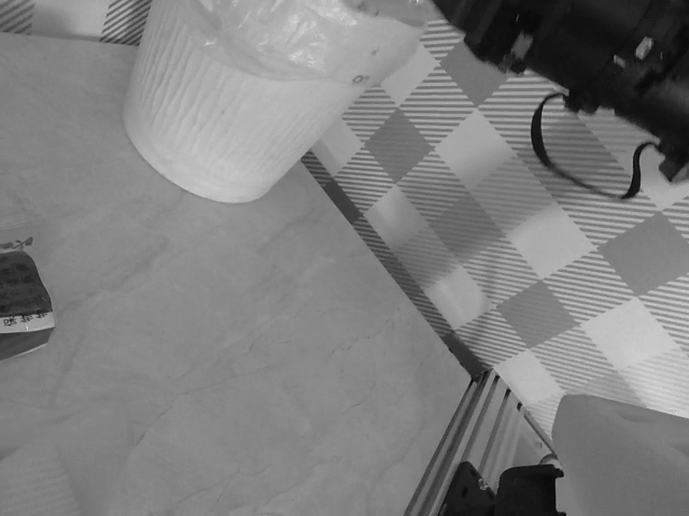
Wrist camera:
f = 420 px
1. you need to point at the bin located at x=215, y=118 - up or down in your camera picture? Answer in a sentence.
To point straight at the bin located at x=215, y=118, the robot's hand shifts in its camera picture up.
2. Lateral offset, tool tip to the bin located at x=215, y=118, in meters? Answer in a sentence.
The side-to-side move that centers the gripper on the bin located at x=215, y=118 is 0.127 metres left.
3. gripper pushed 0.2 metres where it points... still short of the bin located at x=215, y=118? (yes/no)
Yes
